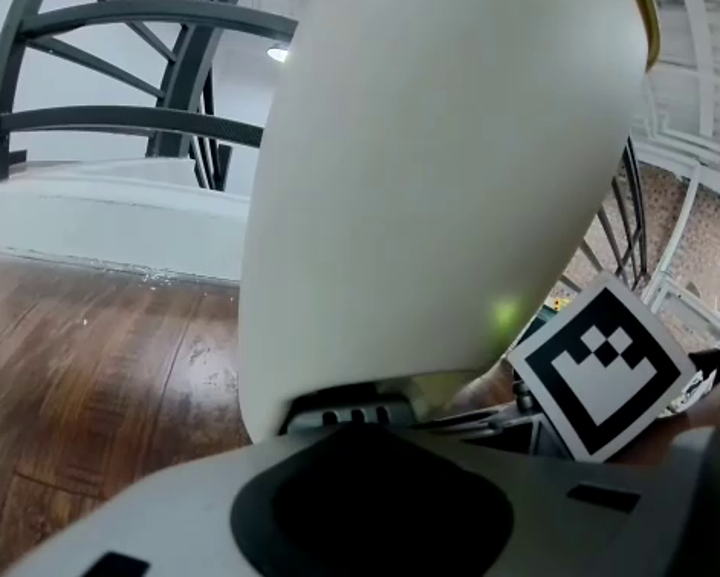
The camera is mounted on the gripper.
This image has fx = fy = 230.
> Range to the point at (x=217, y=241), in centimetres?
37.9 centimetres
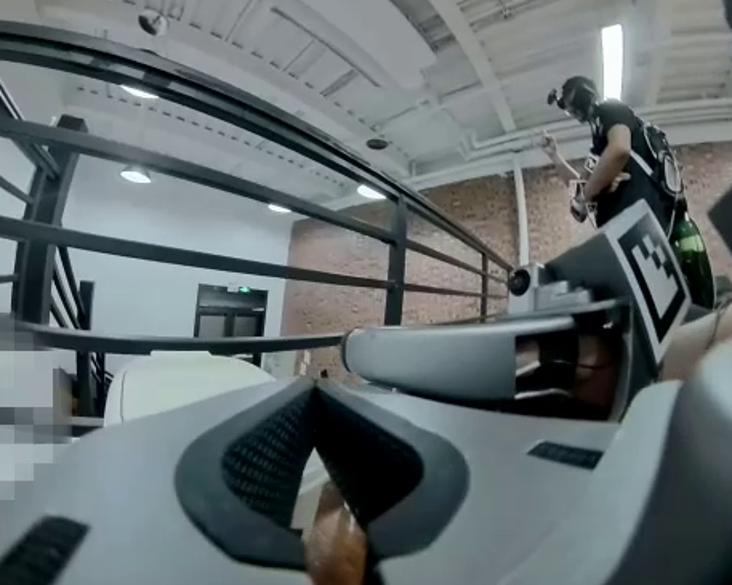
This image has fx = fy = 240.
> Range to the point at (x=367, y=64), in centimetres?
193.7 centimetres
